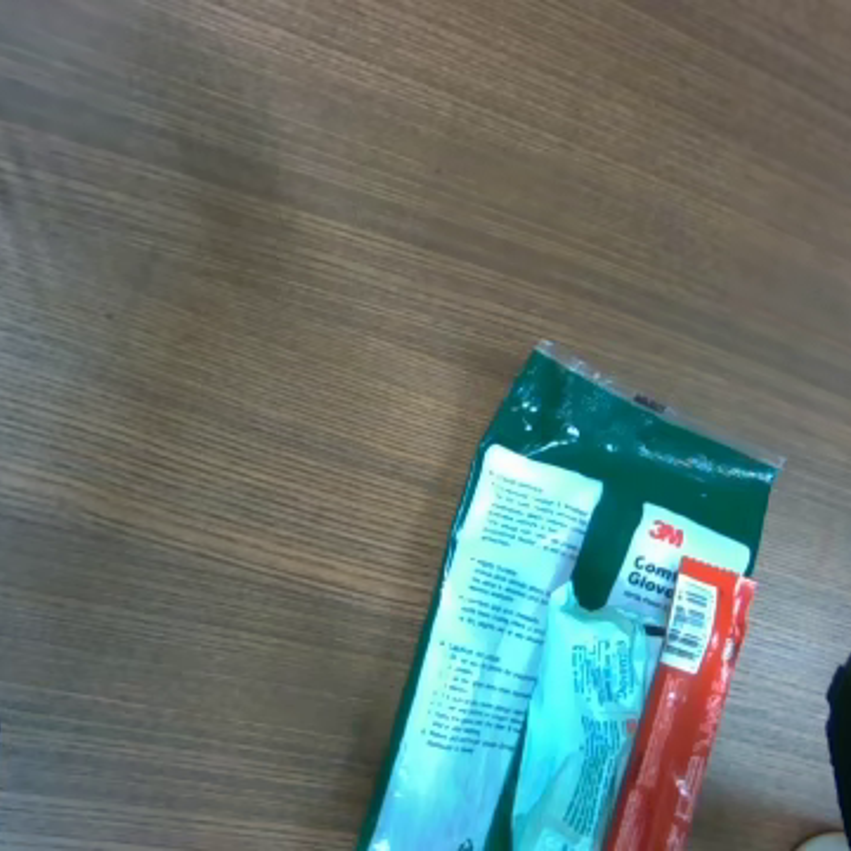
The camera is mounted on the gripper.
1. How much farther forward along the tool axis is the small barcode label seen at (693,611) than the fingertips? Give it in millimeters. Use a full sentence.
Ignoring sideways offset, the small barcode label seen at (693,611) is ahead of the fingertips along the gripper's axis by 151 millimeters.
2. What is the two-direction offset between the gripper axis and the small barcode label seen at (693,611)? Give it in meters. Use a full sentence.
In gripper coordinates, pointing the fingers straight at the small barcode label seen at (693,611) calls for a shift of 0.096 meters to the right and 0.111 meters down.
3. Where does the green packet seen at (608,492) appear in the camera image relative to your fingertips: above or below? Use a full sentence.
In the camera image, the green packet seen at (608,492) is above the fingertips.
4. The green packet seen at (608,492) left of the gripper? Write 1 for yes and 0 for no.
0
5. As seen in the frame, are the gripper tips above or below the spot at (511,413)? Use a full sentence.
In the frame, the gripper tips are below the spot at (511,413).
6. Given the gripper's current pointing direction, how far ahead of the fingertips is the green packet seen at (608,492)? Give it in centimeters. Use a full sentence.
Along the gripper's pointing direction, the green packet seen at (608,492) lies ahead of the fingertips by 19.9 centimeters.
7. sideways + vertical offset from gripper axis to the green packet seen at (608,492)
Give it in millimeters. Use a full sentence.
In the end effector's frame, pointing the fingers straight at the green packet seen at (608,492) calls for a shift of 73 millimeters to the right and 89 millimeters down.
